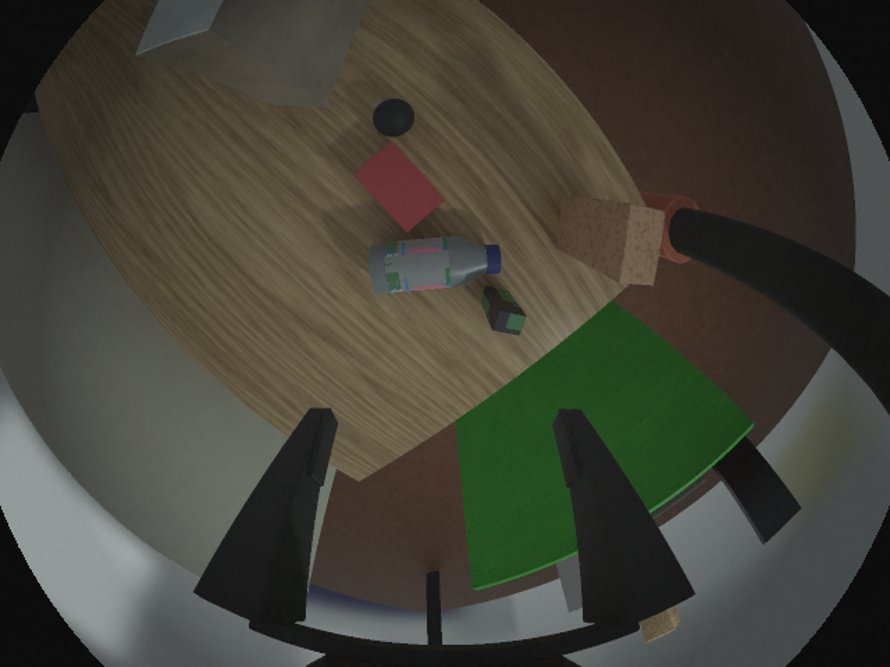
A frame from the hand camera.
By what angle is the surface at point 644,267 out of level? 0 degrees
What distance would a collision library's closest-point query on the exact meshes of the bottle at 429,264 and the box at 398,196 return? 8 mm
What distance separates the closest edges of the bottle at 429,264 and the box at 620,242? 75 mm
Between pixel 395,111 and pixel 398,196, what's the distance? 81 mm
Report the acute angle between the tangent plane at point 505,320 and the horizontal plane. 2 degrees
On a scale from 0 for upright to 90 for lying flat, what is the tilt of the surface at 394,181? 90 degrees
